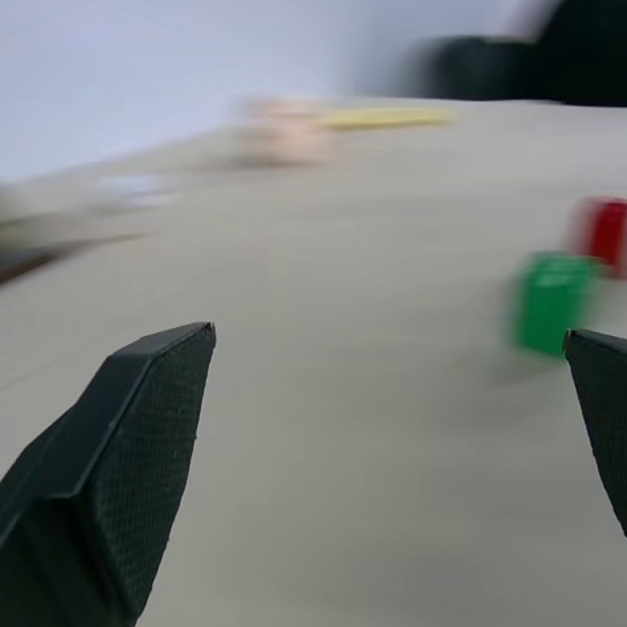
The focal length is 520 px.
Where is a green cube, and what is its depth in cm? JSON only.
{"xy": [558, 279], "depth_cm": 24.0}
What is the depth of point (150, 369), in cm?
7.2
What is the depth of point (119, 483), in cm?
6.3
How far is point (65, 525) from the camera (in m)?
0.06
